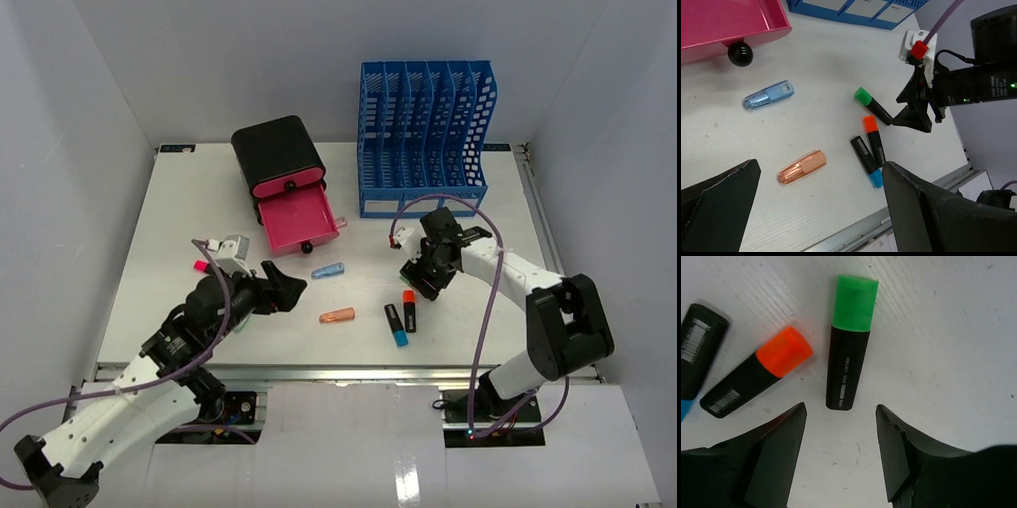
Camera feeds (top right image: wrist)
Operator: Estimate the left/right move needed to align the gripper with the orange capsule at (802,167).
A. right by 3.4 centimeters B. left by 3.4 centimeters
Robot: B.
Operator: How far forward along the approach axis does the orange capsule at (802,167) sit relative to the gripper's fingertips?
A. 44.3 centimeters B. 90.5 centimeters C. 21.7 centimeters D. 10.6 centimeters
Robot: D.
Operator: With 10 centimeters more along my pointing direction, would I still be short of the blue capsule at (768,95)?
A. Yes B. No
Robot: A.
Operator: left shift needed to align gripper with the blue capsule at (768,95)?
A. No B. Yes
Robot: B.
